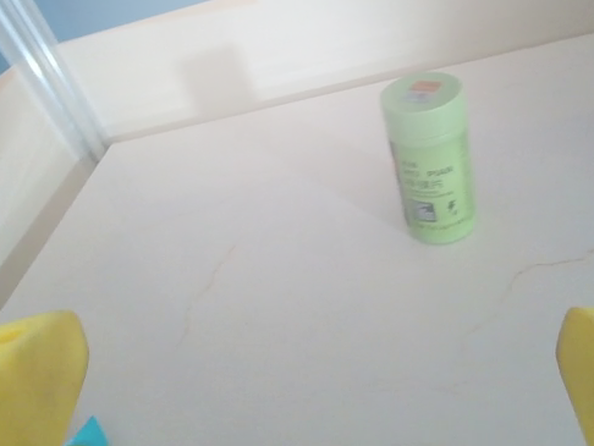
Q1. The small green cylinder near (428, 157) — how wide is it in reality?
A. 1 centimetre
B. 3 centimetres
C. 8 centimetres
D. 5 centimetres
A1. D.

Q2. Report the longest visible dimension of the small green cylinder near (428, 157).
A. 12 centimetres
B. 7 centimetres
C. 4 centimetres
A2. A.

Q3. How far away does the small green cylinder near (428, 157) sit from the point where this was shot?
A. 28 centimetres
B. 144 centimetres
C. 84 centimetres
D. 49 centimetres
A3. A.

